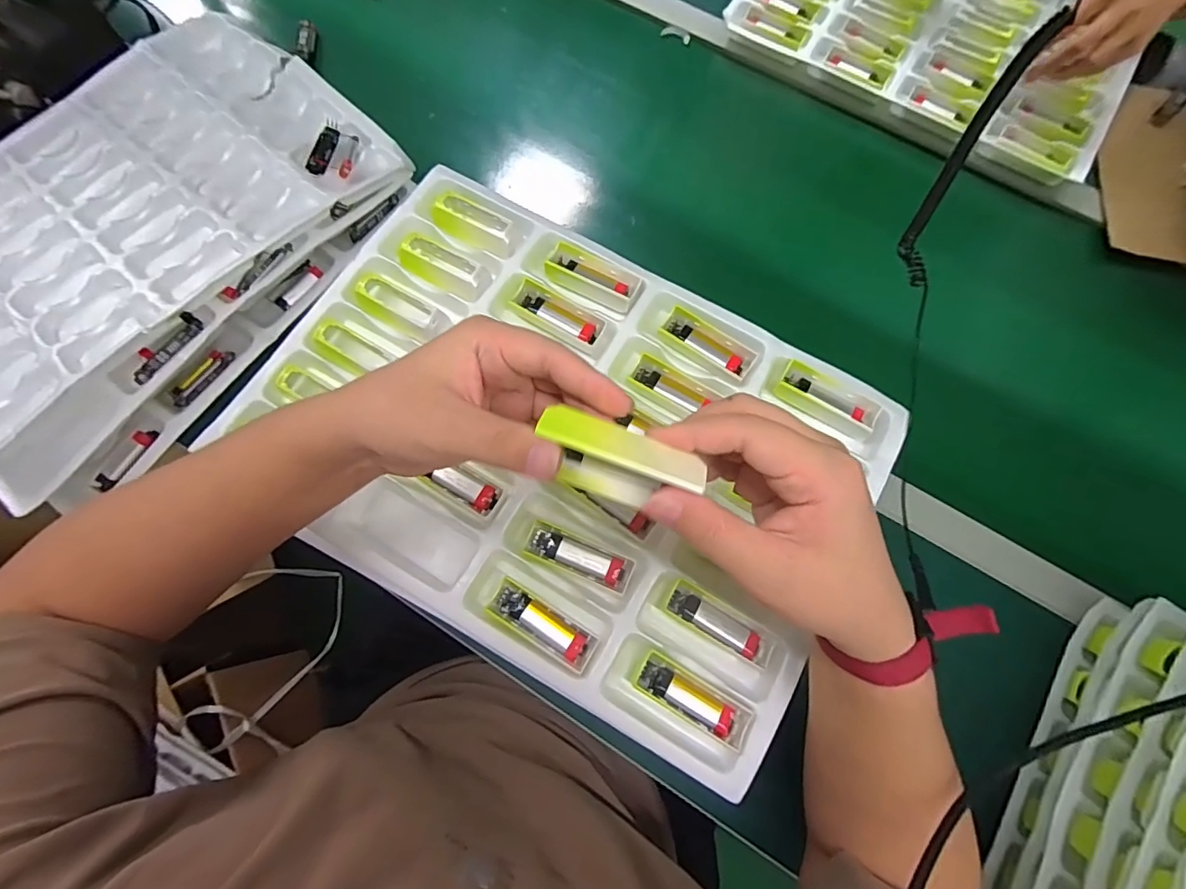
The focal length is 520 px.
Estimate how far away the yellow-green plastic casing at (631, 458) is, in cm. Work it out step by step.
Edges: (536, 424), (704, 492)
True span: about 8.3 cm
Span in the image = sqrt((704 - 536)^2 + (492 - 424)^2) = 181 px
Depth = focal length * true span / span in the image = 520 * 8.3 / 181 = 23.8 cm
